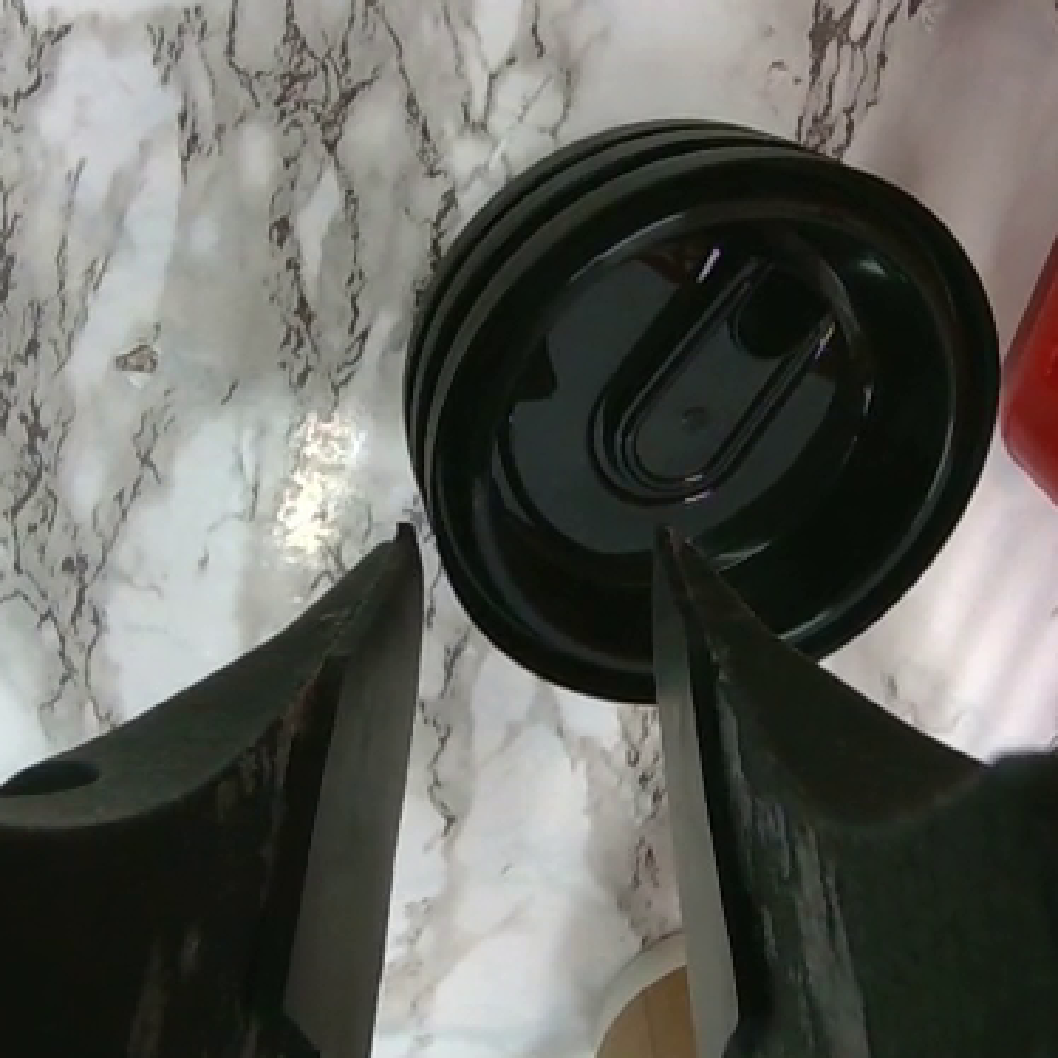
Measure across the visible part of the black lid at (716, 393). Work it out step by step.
Actual span ≈ 8.9 cm
Opposite edges: (417, 474), (991, 320)
Span in pixels = √((991 − 417)² + (474 − 320)²) = 594 px
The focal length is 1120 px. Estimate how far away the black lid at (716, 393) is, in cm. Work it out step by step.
Distance from the camera = focal length × actual span / span in pixels = 1120 × 8.9 / 594 = 16.8 cm
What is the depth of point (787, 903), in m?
0.06
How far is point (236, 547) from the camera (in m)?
0.20
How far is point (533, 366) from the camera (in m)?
0.17
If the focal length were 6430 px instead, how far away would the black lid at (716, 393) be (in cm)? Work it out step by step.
Distance from the camera = focal length × actual span / span in pixels = 6430 × 8.9 / 594 = 96.3 cm
